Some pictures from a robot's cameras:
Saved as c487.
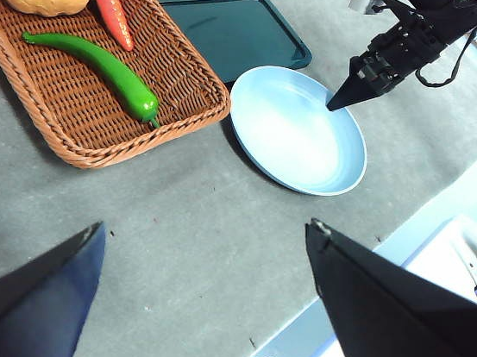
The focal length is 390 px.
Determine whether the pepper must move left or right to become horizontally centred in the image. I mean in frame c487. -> right
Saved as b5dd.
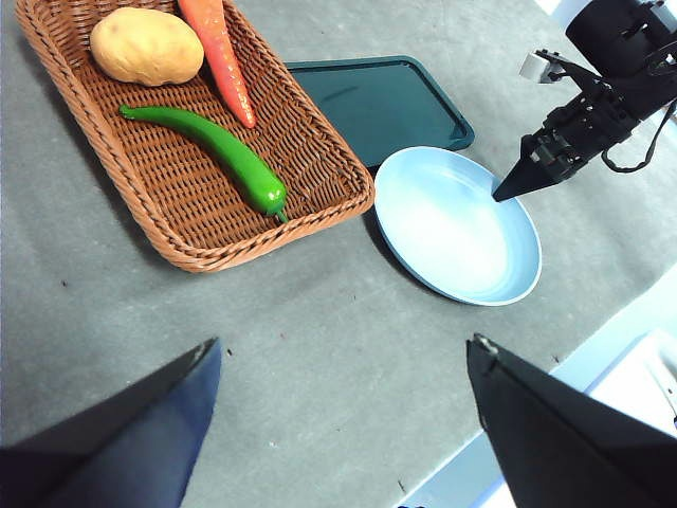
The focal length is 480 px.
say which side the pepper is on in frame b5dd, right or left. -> left
